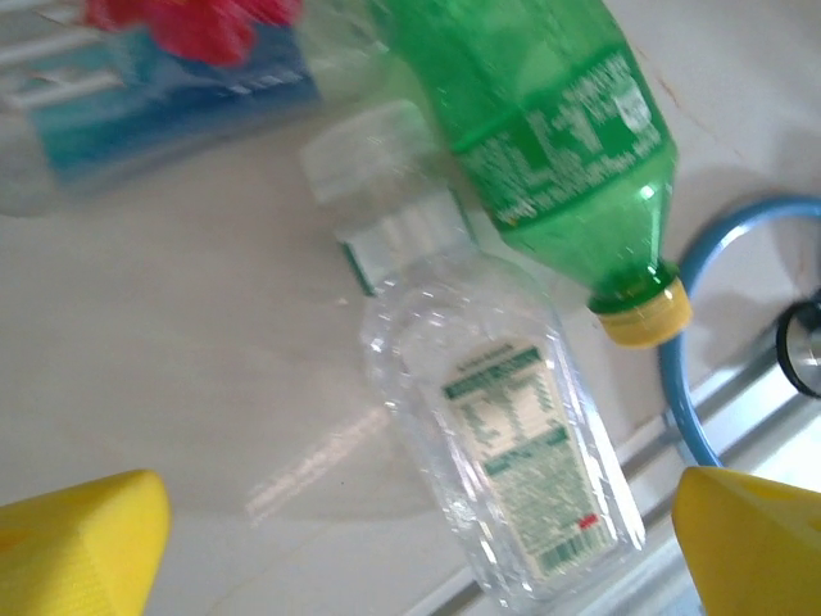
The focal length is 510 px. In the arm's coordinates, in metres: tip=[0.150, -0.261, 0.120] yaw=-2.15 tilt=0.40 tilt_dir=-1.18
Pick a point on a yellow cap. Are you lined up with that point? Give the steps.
Yellow cap: at (648, 316)
Spot straight below the gripper: (355, 369)
Gap right in the picture ≈ 0.093 m
Gap up in the picture ≈ 0.021 m
Picture right, in the arm's axes = (cos(yaw), sin(yaw)) = (cos(-2.15), sin(-2.15)) = (-0.547, -0.837)
Picture up, in the arm's axes = (-sin(yaw), cos(yaw)) = (0.837, -0.547)
Move = gap right × picture right + gap up × picture up = 0.093 × (-0.547, -0.837) + 0.021 × (0.837, -0.547) = (-0.033, -0.089) m
New position = tip + move = (0.150, -0.261) + (-0.033, -0.089) = (0.117, -0.350) m
Distance to move = √((-0.033)² + (-0.089)²) = 0.095 m
Lined up (within 0.02 m)? 0.095 ≥ 0.02, so no
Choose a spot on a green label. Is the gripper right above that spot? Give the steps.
Green label: at (520, 469)
Spot straight below the gripper: (355, 369)
Gap right in the picture ≈ 0.040 m
Gap up in the picture ≈ -0.018 m
Picture right, in the arm's axes = (cos(yaw), sin(yaw)) = (cos(-2.15), sin(-2.15)) = (-0.547, -0.837)
Picture up, in the arm's axes = (-sin(yaw), cos(yaw)) = (0.837, -0.547)
Move = gap right × picture right + gap up × picture up = 0.040 × (-0.547, -0.837) + (-0.018) × (0.837, -0.547) = (-0.037, -0.024) m
New position = tip + move = (0.150, -0.261) + (-0.037, -0.024) = (0.113, -0.285) m
Distance to move = √((-0.037)² + (-0.024)²) = 0.044 m
Lined up (within 0.02 m)? 0.044 ≥ 0.02, so no
